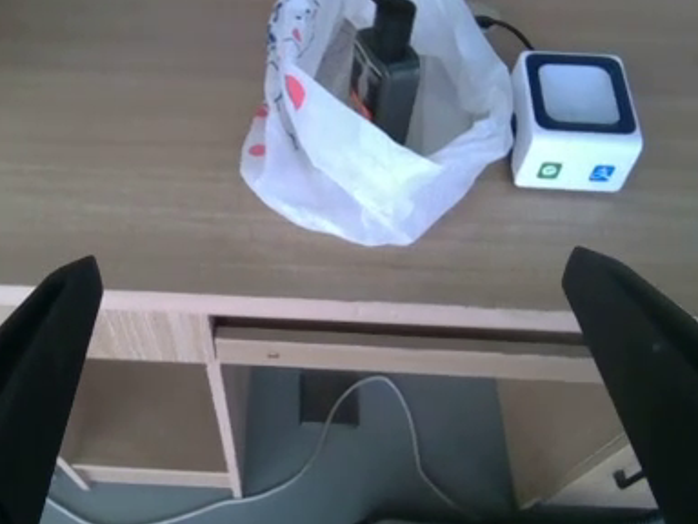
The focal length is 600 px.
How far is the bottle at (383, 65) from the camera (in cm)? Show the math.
True size ≈ 5.7 cm
Opposite edges: (352, 62), (419, 70)
Size in the image = √((419 − 352)² + (70 − 62)²) = 67 px
Depth = focal length × true size ÷ size in the image = 600 × 5.7 ÷ 67 = 51.0 cm
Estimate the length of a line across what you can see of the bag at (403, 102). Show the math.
True size ≈ 20.5 cm
Opposite edges: (264, 102), (511, 102)
Size in the image = 511 − 264 = 247 px
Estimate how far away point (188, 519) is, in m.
1.05
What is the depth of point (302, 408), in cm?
116.9
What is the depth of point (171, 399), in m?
1.06
